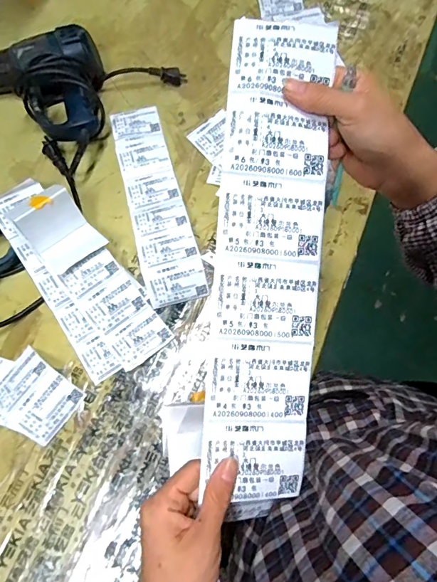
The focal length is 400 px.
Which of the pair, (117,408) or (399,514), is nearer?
(399,514)

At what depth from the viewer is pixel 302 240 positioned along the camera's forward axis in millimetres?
307

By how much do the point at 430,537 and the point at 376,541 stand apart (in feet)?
0.090

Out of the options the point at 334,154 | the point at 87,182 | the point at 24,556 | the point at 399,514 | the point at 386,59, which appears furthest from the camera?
the point at 386,59

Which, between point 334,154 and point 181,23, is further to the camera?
point 181,23

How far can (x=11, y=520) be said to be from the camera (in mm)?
494

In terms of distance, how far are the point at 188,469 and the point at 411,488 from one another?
152 millimetres

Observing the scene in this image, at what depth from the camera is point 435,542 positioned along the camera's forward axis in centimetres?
18.9

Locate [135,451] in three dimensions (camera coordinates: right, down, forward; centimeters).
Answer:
(-10.9, 21.0, 51.8)

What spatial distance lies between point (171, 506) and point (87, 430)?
28.8 cm

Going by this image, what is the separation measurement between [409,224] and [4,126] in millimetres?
683

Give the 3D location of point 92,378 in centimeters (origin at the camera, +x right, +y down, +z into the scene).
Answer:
(-17.3, 12.1, 54.3)

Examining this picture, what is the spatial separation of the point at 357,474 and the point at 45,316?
18.85 inches

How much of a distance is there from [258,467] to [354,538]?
98 mm

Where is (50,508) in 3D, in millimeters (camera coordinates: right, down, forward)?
(-213, 275, 500)

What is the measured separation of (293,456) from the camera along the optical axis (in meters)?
0.309

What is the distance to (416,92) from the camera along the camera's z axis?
6.276 feet

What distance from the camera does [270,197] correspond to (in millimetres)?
306

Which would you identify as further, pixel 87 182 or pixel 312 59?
pixel 87 182

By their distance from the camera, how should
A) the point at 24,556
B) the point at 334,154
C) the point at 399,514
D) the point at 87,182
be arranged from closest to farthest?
the point at 399,514 → the point at 334,154 → the point at 24,556 → the point at 87,182

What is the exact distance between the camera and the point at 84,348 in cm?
55.4

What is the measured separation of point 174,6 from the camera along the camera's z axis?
77.4 centimetres

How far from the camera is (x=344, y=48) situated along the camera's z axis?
29.37 inches
